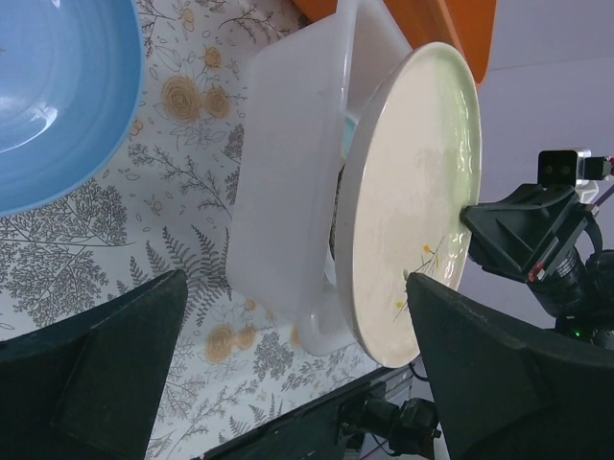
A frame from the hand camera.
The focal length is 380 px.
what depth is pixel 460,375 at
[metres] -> I'd say 0.099 metres.
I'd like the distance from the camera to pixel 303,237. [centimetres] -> About 29.9 centimetres.
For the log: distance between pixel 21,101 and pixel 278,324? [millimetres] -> Roughly 342 millimetres.
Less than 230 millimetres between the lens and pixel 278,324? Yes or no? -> No
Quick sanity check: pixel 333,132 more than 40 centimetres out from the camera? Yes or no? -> No
